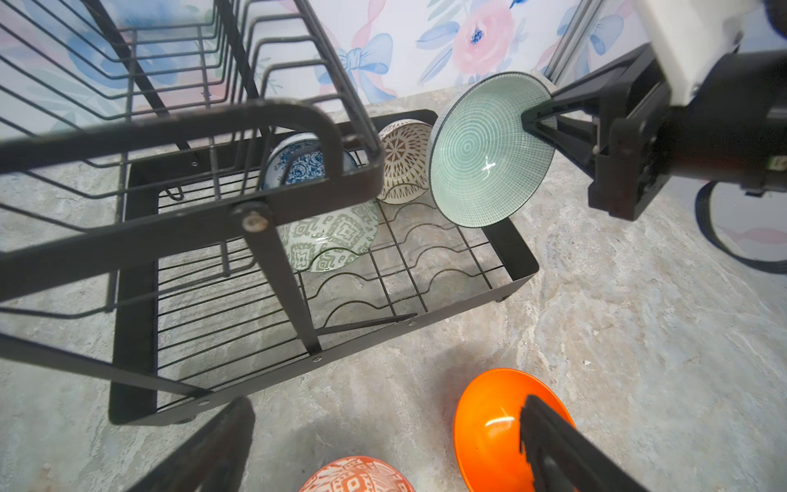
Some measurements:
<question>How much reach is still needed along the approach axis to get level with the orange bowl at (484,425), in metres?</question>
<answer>roughly 0.107 metres</answer>
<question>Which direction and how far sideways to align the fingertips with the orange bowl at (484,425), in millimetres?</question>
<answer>right by 98 millimetres</answer>
